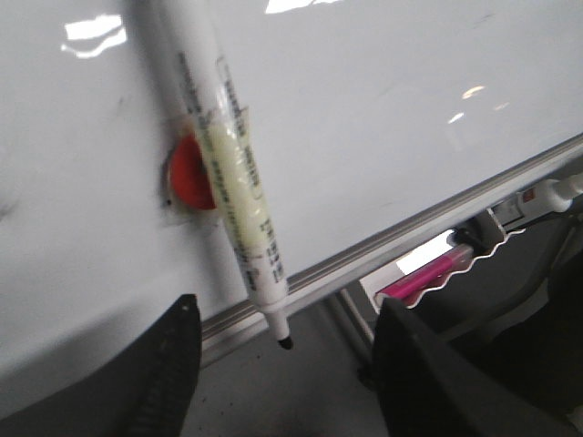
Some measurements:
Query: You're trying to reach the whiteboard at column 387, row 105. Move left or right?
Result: Right
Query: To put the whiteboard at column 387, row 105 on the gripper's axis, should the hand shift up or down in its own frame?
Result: Up
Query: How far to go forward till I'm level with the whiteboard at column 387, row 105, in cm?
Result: 10.6 centimeters
